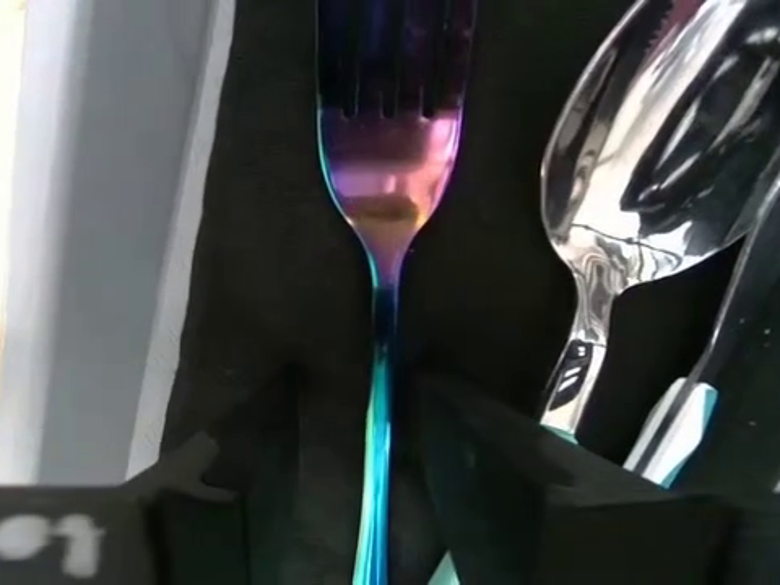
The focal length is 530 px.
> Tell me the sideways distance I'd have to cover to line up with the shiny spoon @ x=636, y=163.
0.045 meters right.
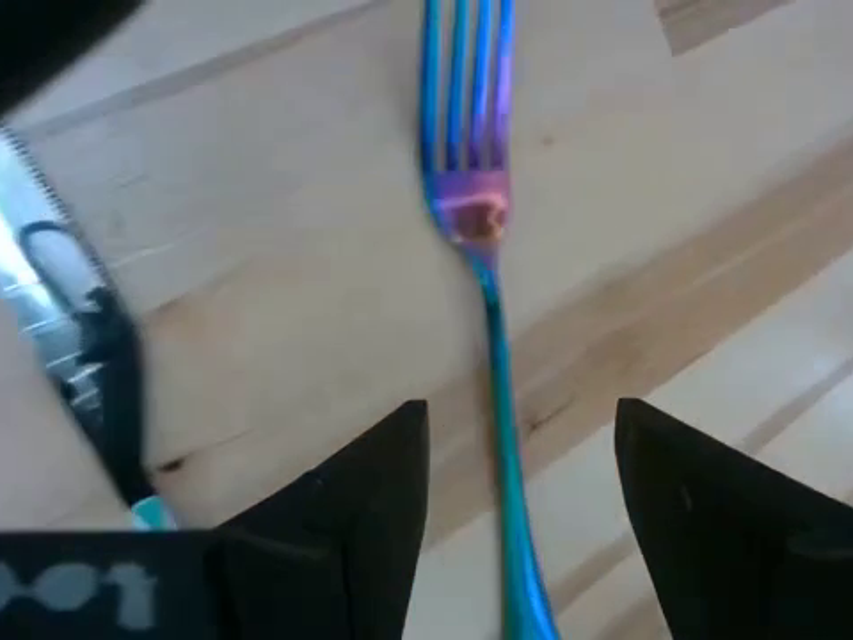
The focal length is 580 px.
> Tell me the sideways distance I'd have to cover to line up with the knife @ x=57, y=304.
0.101 meters left.
